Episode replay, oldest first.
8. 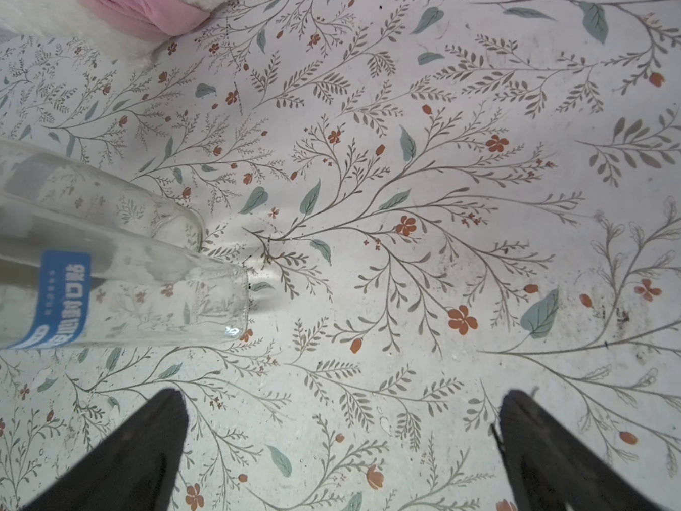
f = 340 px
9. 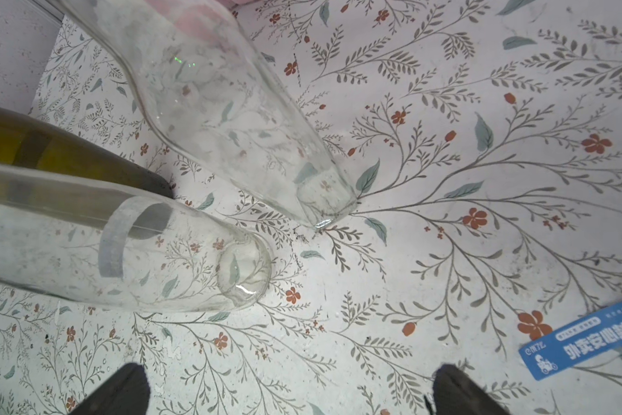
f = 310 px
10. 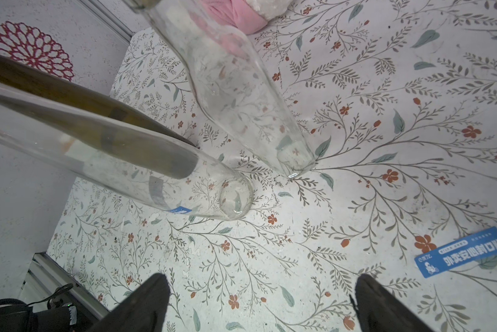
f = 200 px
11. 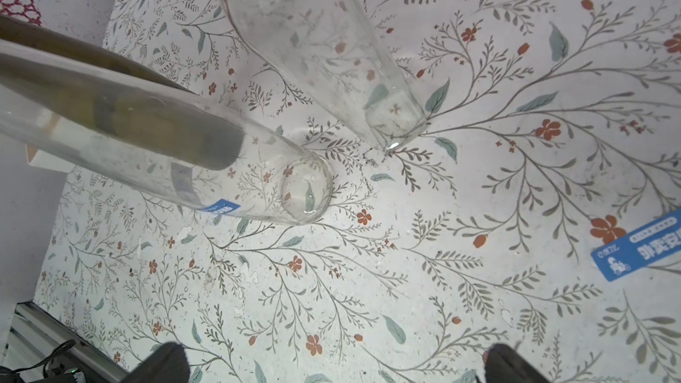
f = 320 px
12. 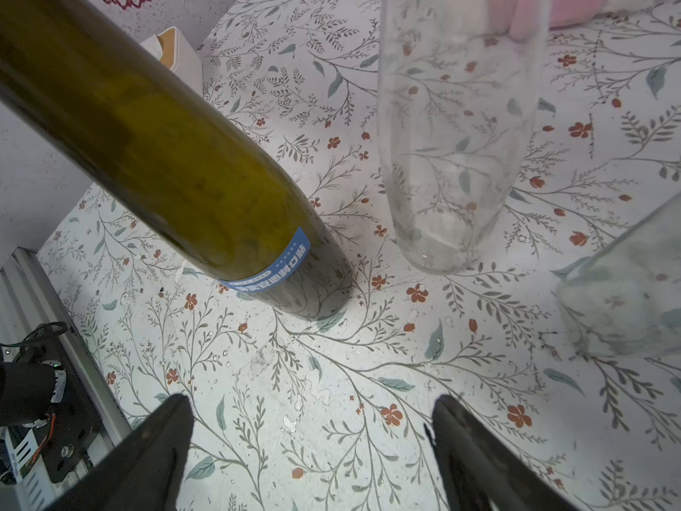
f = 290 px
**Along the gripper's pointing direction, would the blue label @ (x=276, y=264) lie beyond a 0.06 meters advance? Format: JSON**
{"estimate": true}

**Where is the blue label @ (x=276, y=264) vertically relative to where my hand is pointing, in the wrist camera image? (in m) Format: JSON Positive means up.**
{"up_m": 0.009}

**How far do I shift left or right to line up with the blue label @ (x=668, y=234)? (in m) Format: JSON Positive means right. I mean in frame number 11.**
{"right_m": 0.210}

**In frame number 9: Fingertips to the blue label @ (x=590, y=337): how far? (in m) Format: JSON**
{"estimate_m": 0.219}

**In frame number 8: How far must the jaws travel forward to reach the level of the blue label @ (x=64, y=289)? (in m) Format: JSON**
{"estimate_m": 0.071}

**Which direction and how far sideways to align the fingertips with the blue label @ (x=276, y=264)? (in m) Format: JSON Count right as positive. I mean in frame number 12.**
{"right_m": -0.021}

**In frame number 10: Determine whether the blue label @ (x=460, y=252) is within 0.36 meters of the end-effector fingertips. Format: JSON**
{"estimate": true}

